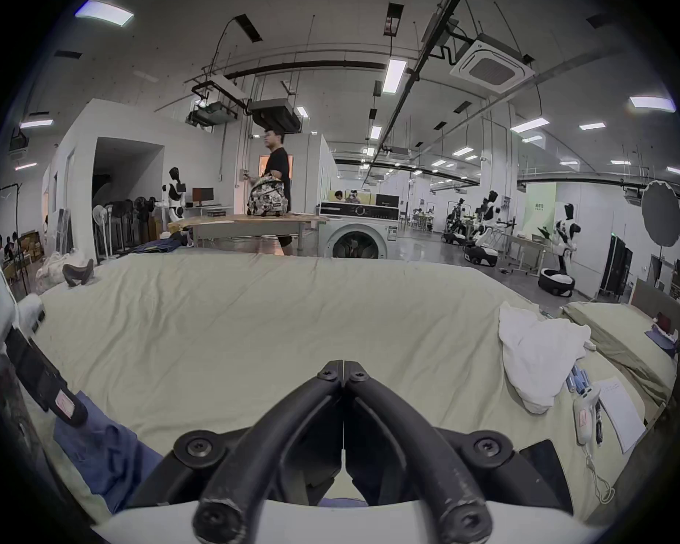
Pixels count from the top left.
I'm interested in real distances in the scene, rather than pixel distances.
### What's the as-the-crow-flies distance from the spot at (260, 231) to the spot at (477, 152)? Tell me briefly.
Around 820.9 centimeters, point to point.

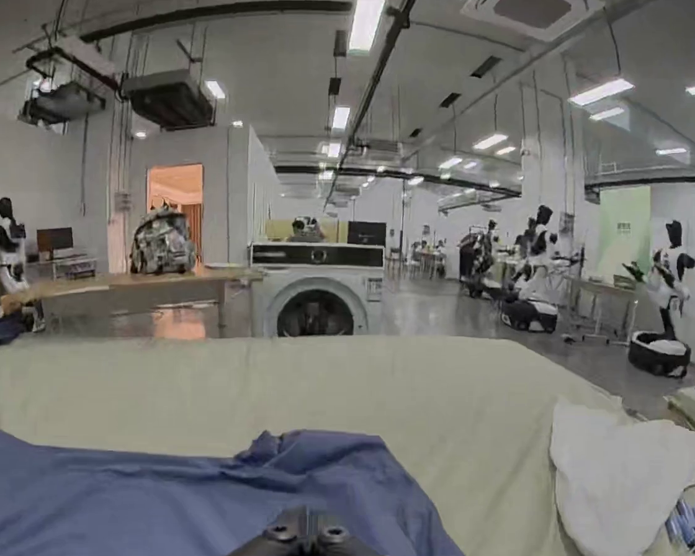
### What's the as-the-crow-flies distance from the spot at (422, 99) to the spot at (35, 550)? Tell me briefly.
Around 1001.7 centimeters, point to point.

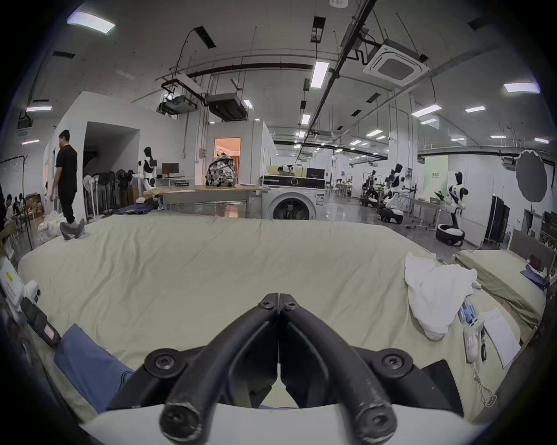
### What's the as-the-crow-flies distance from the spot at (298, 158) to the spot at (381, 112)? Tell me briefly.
Around 464.6 centimeters, point to point.

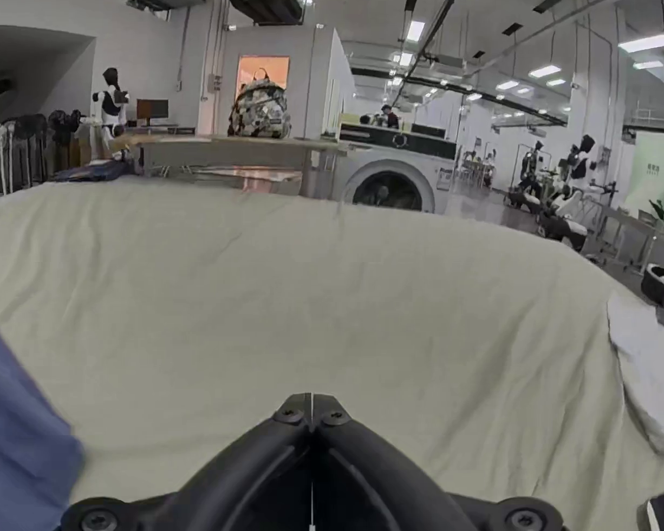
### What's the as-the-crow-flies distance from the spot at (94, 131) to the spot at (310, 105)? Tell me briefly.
Around 414.9 centimeters, point to point.

